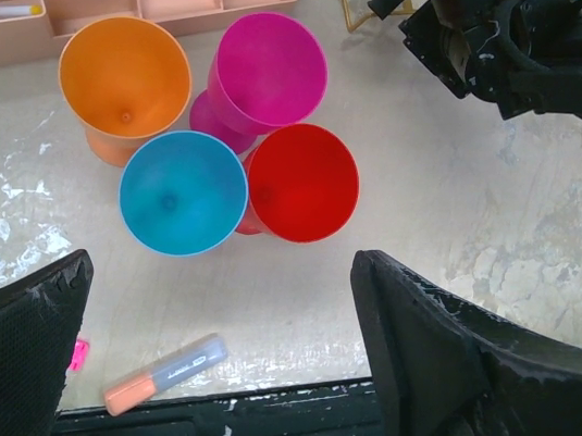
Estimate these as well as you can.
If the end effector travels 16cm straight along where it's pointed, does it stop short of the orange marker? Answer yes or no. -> No.
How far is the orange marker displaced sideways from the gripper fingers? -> Laterally, the orange marker lies away from the gripper tips by 7.5cm to the left.
